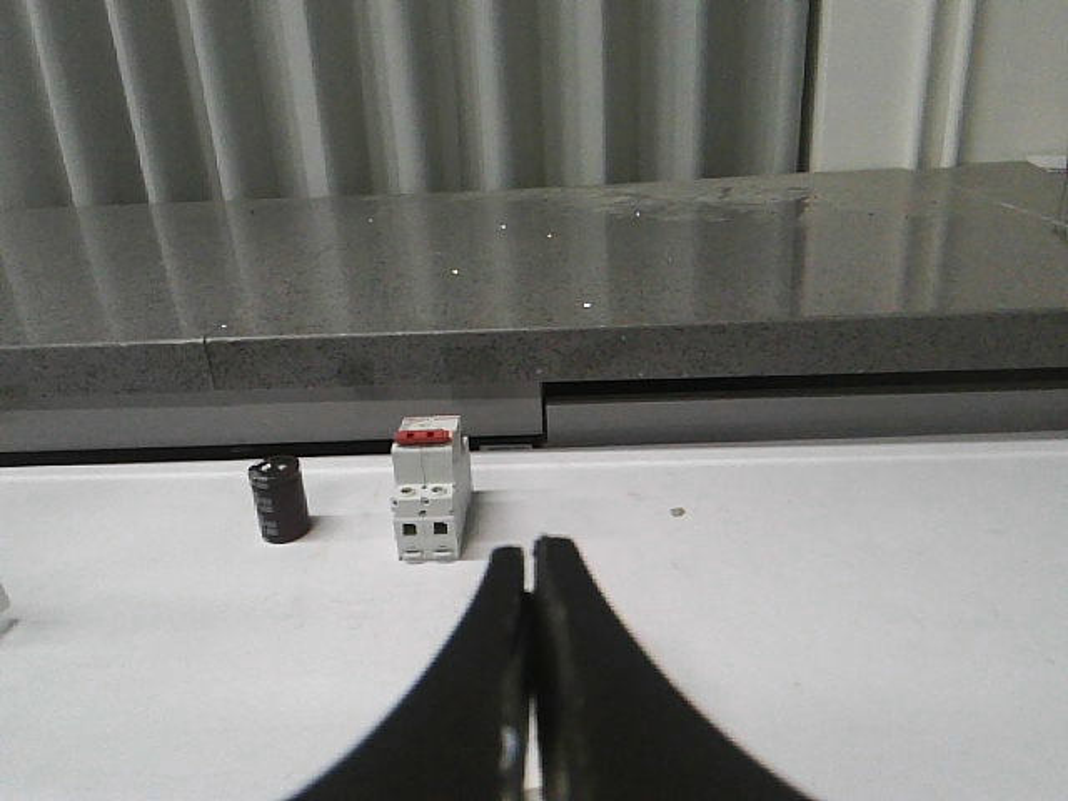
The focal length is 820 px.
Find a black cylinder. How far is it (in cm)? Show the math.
Pixel: (276, 479)
Endpoints: (271, 457), (289, 542)
Size in pixels = √((289 - 271)² + (542 - 457)²) = 87 px
Physical size ≈ 5.3 cm
Depth = focal length × physical size / size in pixels = 820 × 5.3 / 87 = 50.0 cm
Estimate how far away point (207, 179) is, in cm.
116.6
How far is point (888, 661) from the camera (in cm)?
37.5
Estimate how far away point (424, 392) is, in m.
0.575
